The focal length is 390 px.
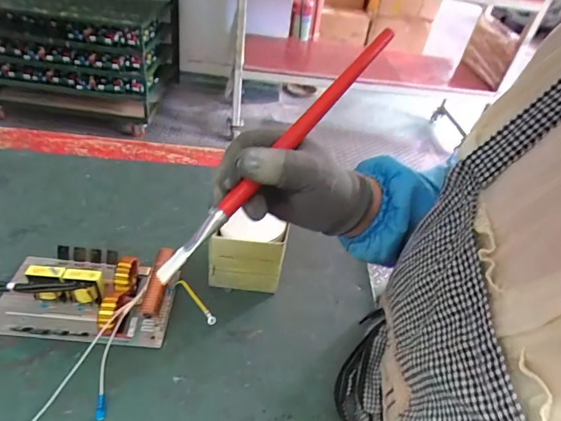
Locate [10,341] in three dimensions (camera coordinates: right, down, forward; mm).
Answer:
(-351, 170, 508)

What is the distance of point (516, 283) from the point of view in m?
0.21

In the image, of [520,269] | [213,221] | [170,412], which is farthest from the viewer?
[170,412]

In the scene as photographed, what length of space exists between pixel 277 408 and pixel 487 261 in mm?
351

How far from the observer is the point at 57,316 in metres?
0.54

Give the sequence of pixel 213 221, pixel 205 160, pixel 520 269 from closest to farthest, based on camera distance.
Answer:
pixel 520 269, pixel 213 221, pixel 205 160

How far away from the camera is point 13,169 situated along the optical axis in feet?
2.63

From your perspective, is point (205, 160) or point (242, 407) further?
point (205, 160)

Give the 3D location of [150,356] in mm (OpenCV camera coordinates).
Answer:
(-169, 191, 511)

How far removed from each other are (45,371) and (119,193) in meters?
0.36

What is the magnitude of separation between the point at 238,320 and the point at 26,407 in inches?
10.56

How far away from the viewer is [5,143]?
2.954ft

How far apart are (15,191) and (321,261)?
600mm

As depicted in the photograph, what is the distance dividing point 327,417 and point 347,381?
0.06 meters

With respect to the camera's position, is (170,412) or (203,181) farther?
(203,181)

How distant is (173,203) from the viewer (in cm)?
75.6

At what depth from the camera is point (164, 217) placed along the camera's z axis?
2.386 feet

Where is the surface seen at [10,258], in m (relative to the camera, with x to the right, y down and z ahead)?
(-0.427, 0.075, 0.621)

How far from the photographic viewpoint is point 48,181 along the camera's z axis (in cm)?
78.0

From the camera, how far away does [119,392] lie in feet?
1.55

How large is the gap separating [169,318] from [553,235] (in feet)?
1.53

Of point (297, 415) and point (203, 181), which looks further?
point (203, 181)

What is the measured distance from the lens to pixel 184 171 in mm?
844
